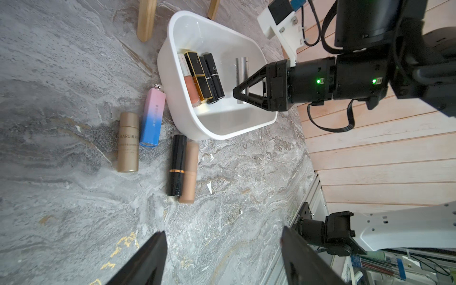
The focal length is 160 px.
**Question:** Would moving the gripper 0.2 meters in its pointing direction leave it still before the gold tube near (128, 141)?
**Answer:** No

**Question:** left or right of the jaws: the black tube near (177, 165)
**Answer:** The black tube near (177, 165)? left.

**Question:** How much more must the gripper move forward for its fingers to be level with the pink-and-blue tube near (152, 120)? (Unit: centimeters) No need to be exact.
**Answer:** 13 centimeters forward.

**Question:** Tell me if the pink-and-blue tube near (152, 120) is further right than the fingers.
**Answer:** No

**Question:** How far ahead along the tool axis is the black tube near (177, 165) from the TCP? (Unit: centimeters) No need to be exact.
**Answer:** The black tube near (177, 165): 12 centimeters.

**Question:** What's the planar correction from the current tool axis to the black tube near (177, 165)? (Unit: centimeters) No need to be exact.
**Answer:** It's 6 centimeters left and 3 centimeters down.

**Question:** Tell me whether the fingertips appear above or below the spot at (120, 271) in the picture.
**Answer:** The fingertips appear above the spot at (120, 271) in the picture.

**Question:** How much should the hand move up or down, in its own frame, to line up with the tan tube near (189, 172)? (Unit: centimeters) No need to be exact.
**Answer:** Move 4 centimeters down.

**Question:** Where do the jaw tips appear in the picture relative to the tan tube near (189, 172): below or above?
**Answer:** The jaw tips appear below the tan tube near (189, 172) in the picture.

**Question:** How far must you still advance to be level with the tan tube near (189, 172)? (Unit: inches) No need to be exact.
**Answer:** It's 5 inches.

